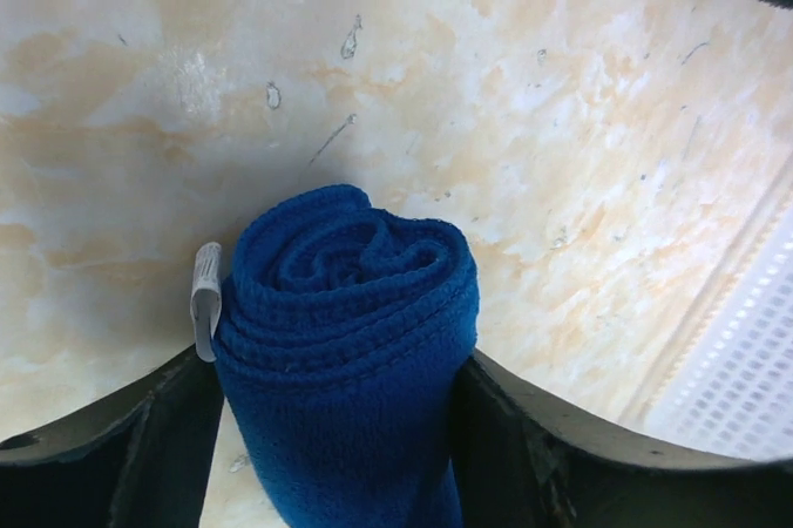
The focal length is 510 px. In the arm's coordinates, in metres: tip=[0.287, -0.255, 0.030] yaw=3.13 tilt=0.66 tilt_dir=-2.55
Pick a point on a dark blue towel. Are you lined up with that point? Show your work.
Dark blue towel: pixel (347, 337)
Where the gripper would land, going straight down: (329, 347)
Gap right in the picture ≈ -0.015 m (as if seen from straight overhead; perspective puts the point's pixel right of the landing spot)
Gap up in the picture ≈ 0.027 m
Picture right, in the arm's axes = (cos(yaw), sin(yaw)) = (cos(3.13), sin(3.13)) = (-1.000, 0.012)
Picture up, in the arm's axes = (-sin(yaw), cos(yaw)) = (-0.012, -1.000)
Move = gap right * picture right + gap up * picture up = -0.015 * (-1.000, 0.012) + 0.027 * (-0.012, -1.000) = (0.015, -0.027) m
New position = tip + move = (0.287, -0.255) + (0.015, -0.027) = (0.302, -0.282) m
Distance to move = sqrt(0.015^2 + (-0.027)^2) = 0.031 m
Lined up (within 0.02 m)? 0.031 >= 0.02, so no
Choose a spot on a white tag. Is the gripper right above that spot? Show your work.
White tag: pixel (205, 290)
Where the gripper would land, going straight down: (329, 347)
Gap right in the picture ≈ -0.035 m
Gap up in the picture ≈ 0.031 m
Picture right, in the arm's axes = (cos(yaw), sin(yaw)) = (cos(3.13), sin(3.13)) = (-1.000, 0.012)
Picture up, in the arm's axes = (-sin(yaw), cos(yaw)) = (-0.012, -1.000)
Move = gap right * picture right + gap up * picture up = -0.035 * (-1.000, 0.012) + 0.031 * (-0.012, -1.000) = (0.035, -0.031) m
New position = tip + move = (0.287, -0.255) + (0.035, -0.031) = (0.322, -0.286) m
Distance to move = sqrt(0.035^2 + (-0.031)^2) = 0.047 m
Lined up (within 0.02 m)? 0.047 >= 0.02, so no
